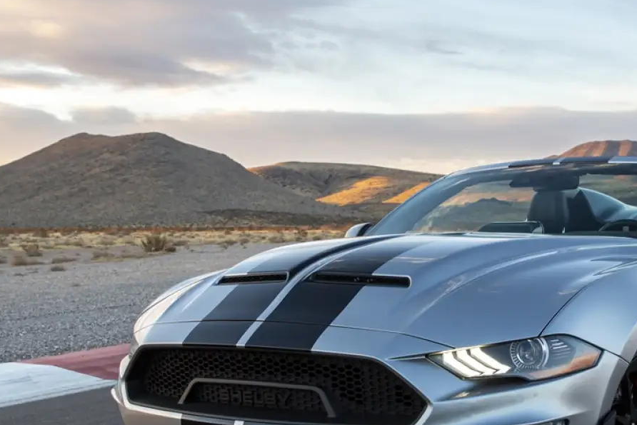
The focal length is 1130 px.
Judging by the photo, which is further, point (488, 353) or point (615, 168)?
point (615, 168)

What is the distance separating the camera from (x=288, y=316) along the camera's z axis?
3923 millimetres

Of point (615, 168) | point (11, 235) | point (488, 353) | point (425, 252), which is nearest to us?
point (488, 353)

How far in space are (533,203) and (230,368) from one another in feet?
6.97

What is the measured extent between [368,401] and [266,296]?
2.22 ft

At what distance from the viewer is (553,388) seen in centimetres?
358

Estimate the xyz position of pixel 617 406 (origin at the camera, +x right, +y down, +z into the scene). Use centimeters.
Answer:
(107, 69, 397)

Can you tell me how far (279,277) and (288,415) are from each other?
2.35 feet

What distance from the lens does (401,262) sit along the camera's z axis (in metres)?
4.26

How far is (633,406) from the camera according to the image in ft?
13.3

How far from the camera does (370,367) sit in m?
3.65

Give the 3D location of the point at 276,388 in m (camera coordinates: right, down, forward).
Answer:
(-0.14, 0.59, 3.77)

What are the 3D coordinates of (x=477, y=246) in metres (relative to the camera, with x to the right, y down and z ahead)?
(0.63, 0.14, 4.45)

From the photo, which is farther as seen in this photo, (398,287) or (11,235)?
(11,235)

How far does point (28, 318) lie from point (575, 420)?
11.9 m

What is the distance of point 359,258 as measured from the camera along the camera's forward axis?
4.40 metres

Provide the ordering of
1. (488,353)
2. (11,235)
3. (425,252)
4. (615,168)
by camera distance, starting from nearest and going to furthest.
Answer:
(488,353)
(425,252)
(615,168)
(11,235)

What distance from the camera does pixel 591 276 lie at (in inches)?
159

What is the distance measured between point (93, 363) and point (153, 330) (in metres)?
4.82

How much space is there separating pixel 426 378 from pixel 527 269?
0.77 m

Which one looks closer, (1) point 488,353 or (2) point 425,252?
(1) point 488,353

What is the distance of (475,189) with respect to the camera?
5.78 m

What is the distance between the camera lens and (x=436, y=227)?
18.4ft
